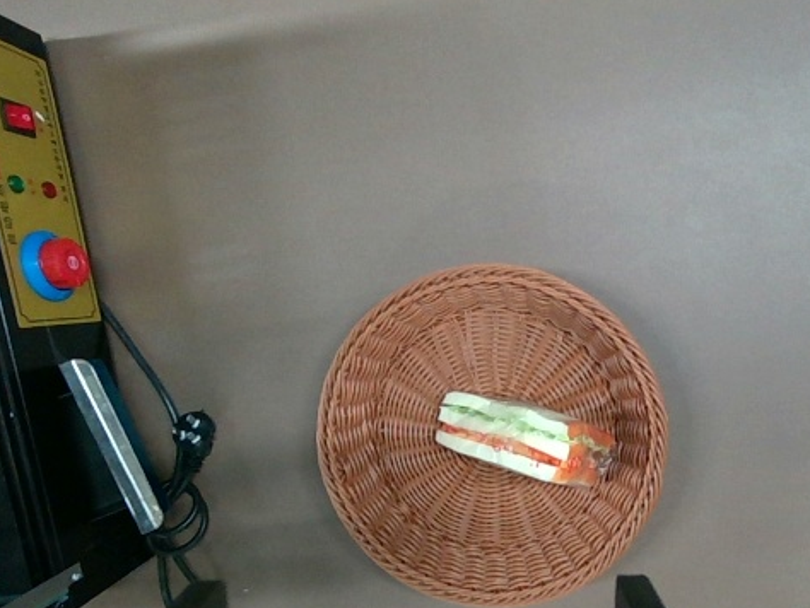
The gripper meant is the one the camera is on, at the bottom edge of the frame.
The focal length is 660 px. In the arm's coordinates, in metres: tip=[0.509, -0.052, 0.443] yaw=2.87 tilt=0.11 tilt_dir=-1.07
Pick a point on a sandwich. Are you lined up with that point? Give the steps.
Sandwich: pixel (528, 439)
Spot straight below the gripper: (525, 383)
Error right in the image ≈ 0.006 m
Error up in the image ≈ -0.032 m
Image right, in the arm's axes = (cos(yaw), sin(yaw)) = (cos(2.87), sin(2.87)) = (-0.963, 0.268)
Image up, in the arm's axes = (-sin(yaw), cos(yaw)) = (-0.268, -0.963)
Move = error right * image right + error up * image up = 0.006 * (-0.963, 0.268) + (-0.032) * (-0.268, -0.963) = (0.003, 0.032) m
Goal = tip + move = (0.509, -0.052) + (0.003, 0.032) = (0.512, -0.020) m
Distance to move = sqrt(0.003^2 + 0.032^2) = 0.032 m
Lined up (within 0.02 m)? 0.032 >= 0.02, so no
